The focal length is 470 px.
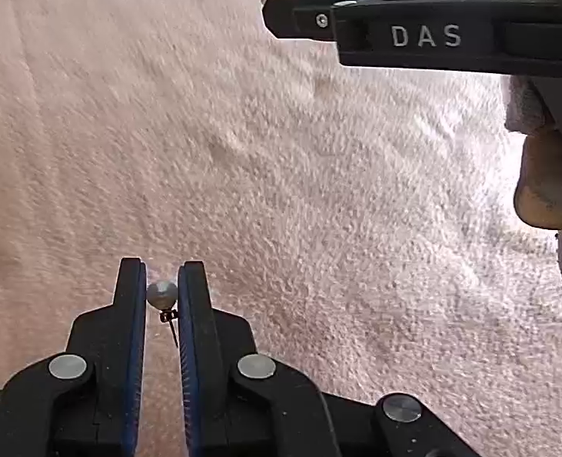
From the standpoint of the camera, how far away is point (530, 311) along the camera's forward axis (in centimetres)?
24.1

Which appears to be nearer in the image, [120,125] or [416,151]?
[120,125]

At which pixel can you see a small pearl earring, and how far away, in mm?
(160, 294), 118 mm

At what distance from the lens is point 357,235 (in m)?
0.233

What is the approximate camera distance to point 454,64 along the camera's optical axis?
0.391 ft

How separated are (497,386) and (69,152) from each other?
24.2 centimetres

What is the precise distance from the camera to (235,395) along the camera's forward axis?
0.256ft

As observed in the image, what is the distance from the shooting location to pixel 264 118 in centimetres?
26.1

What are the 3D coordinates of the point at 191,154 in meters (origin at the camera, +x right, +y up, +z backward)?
(-0.045, 0.037, -0.231)

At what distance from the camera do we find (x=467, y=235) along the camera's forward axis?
25.7 cm

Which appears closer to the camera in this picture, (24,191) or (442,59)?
(442,59)

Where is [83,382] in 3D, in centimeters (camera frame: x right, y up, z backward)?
(-3.1, -2.6, -7.0)

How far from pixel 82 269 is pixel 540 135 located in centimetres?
18.7

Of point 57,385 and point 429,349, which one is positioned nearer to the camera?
point 57,385

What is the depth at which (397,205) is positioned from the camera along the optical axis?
0.827 feet

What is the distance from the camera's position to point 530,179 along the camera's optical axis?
0.154 metres

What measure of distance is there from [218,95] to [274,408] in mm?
220

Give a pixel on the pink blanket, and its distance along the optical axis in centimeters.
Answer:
[78, 129], 22.0 centimeters

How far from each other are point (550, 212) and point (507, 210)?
0.444ft
